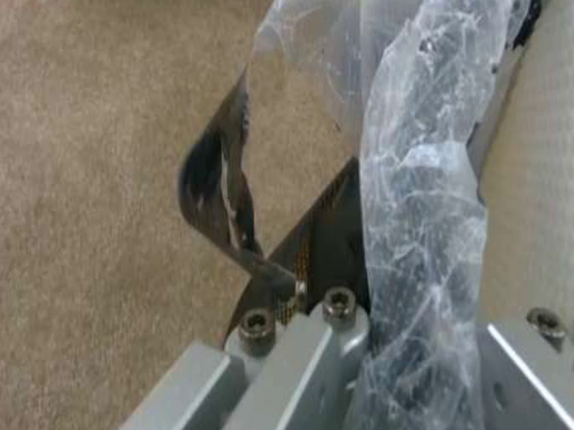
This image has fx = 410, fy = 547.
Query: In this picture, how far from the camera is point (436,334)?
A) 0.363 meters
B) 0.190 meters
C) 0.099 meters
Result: C
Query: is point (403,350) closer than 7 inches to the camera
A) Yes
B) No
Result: A
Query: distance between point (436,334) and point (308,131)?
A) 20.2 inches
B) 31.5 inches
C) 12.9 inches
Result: A
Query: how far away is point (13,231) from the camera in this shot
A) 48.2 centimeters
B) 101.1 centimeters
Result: A
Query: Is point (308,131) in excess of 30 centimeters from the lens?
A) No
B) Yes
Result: B
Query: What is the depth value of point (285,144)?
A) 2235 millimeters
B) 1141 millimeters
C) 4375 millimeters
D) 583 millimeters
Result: D
